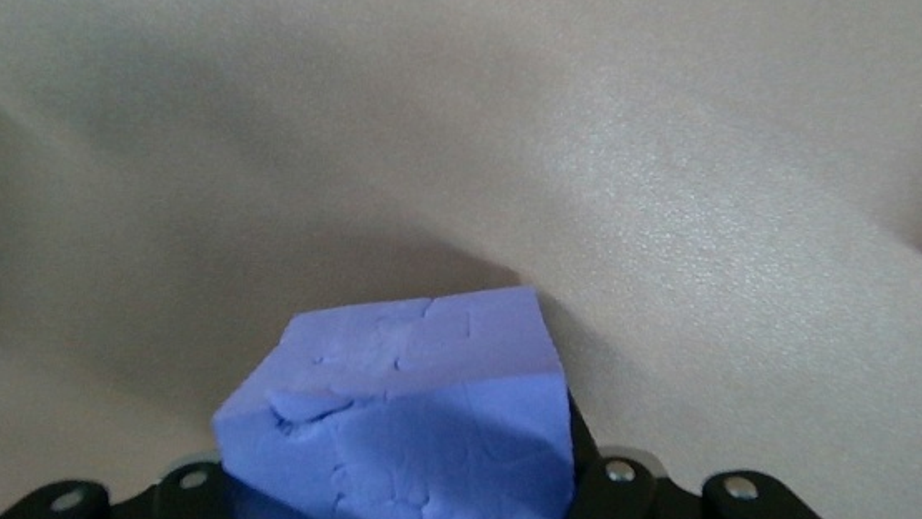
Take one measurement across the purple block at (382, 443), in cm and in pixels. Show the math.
Physical size ≈ 6.1 cm
Edge pixels: (224, 461), (568, 423)
Size in the image = √((568 − 224)² + (461 − 423)²) = 346 px
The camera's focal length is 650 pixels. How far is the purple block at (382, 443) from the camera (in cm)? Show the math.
Distance from the camera = focal length × physical size ÷ size in the image = 650 × 6.1 ÷ 346 = 11.5 cm
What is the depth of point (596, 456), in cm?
11.8
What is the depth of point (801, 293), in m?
0.174
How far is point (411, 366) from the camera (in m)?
0.122
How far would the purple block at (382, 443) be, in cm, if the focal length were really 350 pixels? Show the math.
Distance from the camera = focal length × physical size ÷ size in the image = 350 × 6.1 ÷ 346 = 6.2 cm
